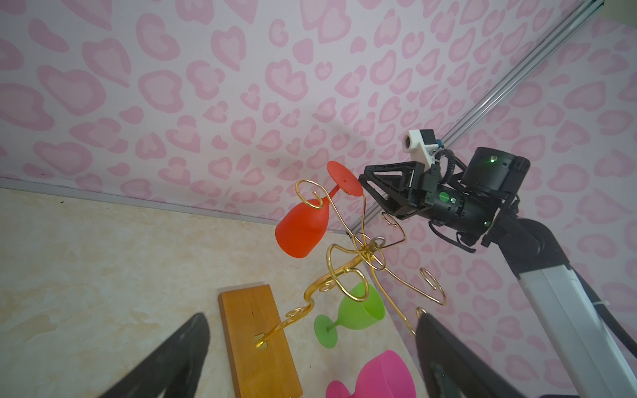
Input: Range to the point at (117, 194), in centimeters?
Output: 49.3 centimeters.
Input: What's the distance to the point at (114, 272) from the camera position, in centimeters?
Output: 38.7 centimeters.
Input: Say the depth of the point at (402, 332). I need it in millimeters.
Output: 801 millimeters.
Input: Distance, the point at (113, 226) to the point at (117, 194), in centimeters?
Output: 9.4 centimeters.
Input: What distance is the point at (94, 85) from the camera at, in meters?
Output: 0.355 meters.
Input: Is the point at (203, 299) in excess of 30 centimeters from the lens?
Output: Yes.
